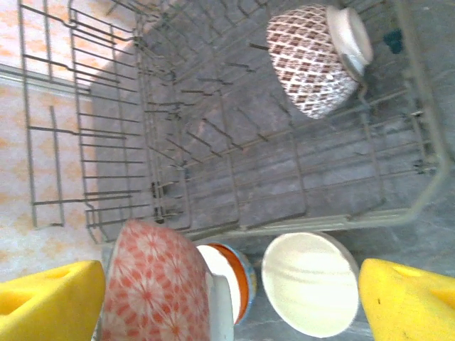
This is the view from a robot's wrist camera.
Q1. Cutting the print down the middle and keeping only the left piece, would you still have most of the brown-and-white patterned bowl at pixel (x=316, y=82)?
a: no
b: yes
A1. a

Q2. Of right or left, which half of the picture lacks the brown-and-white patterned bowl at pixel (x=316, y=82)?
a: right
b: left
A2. b

